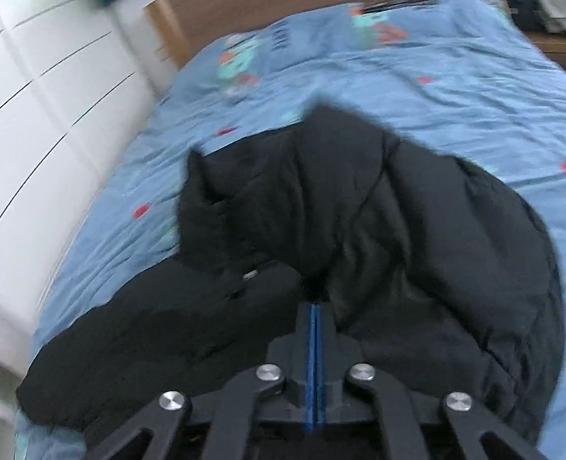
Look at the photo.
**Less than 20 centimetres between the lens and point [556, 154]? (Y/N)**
N

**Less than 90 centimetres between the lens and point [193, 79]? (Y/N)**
N

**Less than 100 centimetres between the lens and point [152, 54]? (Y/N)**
N

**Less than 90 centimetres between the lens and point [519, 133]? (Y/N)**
Y

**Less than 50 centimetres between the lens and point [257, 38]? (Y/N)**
N

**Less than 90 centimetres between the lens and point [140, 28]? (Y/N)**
N

